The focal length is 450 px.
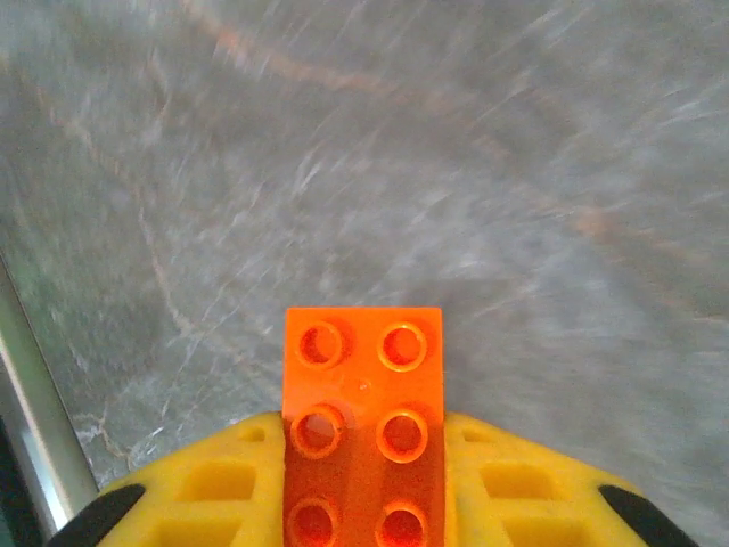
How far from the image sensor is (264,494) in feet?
0.203

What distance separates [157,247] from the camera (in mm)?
168

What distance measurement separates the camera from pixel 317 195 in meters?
0.165

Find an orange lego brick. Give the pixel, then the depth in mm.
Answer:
(362, 393), 84 mm

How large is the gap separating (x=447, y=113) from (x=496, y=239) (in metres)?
0.053

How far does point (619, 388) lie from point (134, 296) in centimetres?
16.9

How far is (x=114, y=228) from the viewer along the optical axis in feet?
0.564

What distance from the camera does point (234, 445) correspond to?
0.249 ft

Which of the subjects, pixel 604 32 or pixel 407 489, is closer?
pixel 407 489

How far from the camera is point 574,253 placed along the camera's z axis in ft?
0.489

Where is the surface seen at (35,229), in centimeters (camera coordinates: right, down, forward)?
(-13.3, -1.6, 17.6)

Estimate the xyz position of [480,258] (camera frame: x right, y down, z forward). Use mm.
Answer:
(38, -4, 152)

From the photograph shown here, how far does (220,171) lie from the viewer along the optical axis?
0.173 metres

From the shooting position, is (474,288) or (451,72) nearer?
(474,288)

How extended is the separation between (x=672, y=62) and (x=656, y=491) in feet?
0.485

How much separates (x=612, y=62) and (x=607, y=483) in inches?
6.26

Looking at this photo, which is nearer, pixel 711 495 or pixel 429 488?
pixel 429 488

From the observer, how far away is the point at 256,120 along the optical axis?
6.95 inches
